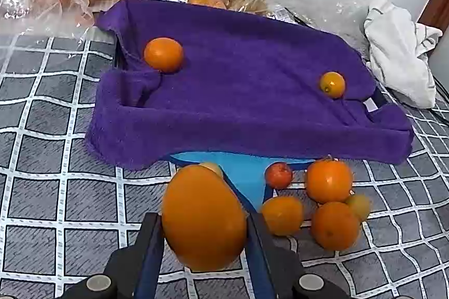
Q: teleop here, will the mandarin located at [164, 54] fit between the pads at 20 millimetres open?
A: no
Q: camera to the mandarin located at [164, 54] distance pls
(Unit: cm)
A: 30.8 centimetres
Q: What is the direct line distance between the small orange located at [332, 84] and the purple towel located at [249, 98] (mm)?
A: 114 millimetres
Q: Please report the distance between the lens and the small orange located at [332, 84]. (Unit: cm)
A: 35.9 centimetres
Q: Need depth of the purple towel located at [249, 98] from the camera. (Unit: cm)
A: 33.2 centimetres
